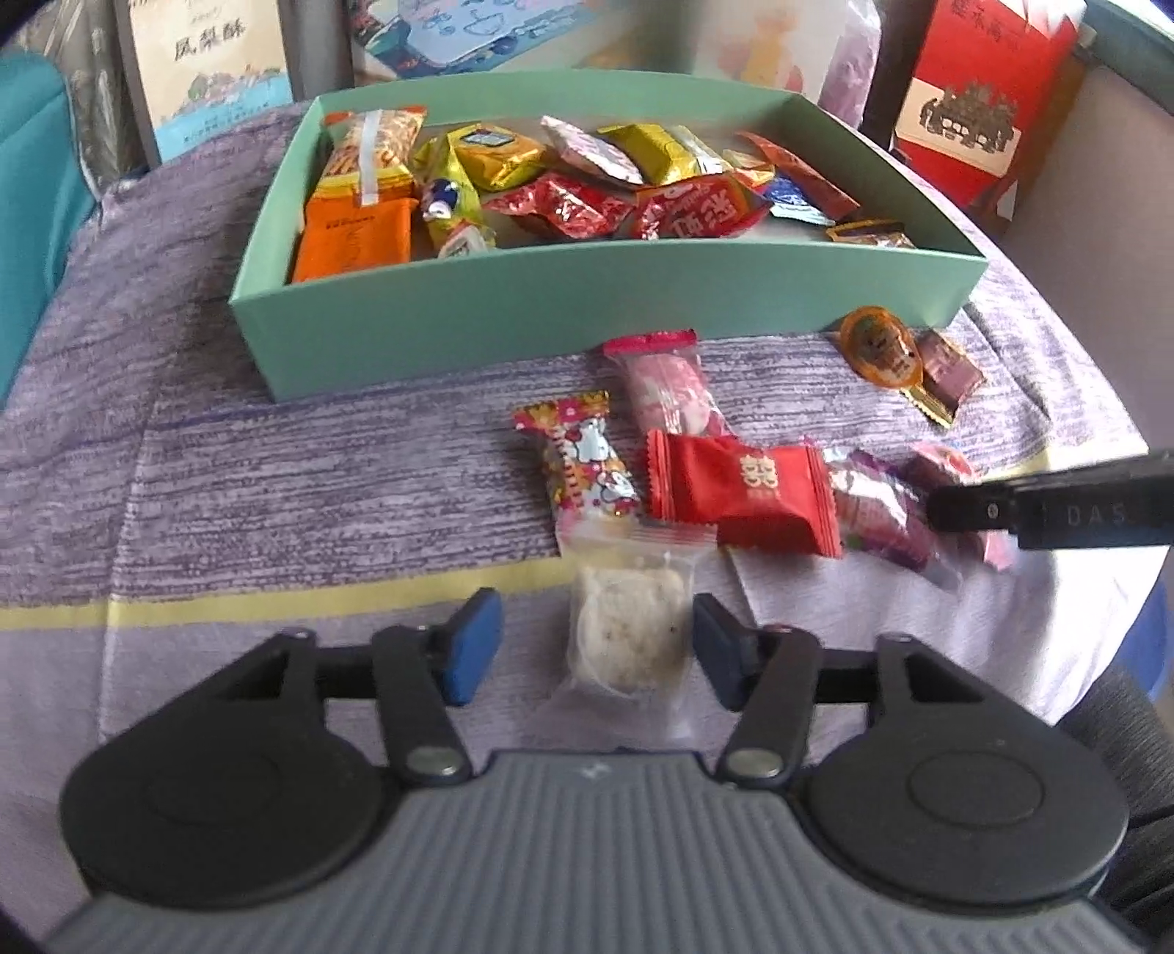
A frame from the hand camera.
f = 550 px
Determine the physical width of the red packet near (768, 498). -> It measures about 1.4 in.
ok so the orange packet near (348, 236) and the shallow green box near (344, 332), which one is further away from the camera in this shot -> It would be the orange packet.
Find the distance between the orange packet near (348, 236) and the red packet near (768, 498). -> 8.7 in or so.
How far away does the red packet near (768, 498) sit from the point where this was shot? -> That's 7.0 in.
